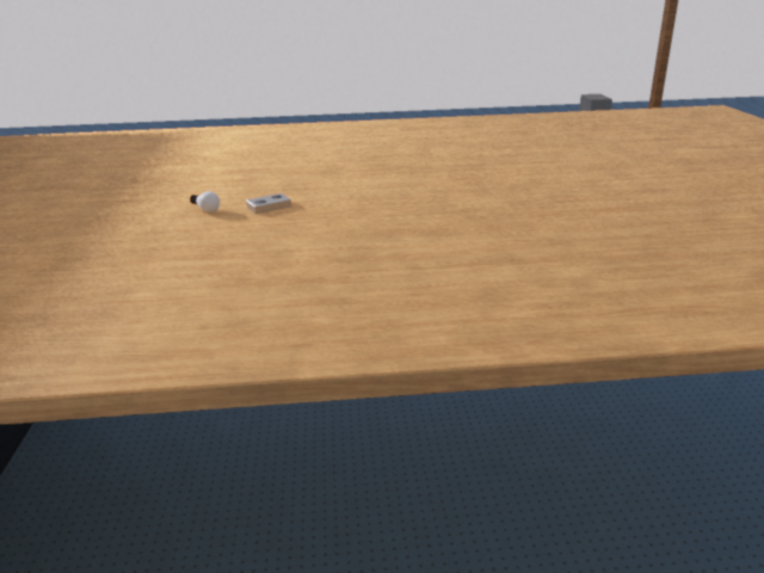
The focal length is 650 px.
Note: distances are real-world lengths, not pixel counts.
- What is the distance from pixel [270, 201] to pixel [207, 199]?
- 10.4 centimetres
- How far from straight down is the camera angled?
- 63°
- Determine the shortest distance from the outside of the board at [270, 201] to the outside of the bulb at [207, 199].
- 4.3 centimetres
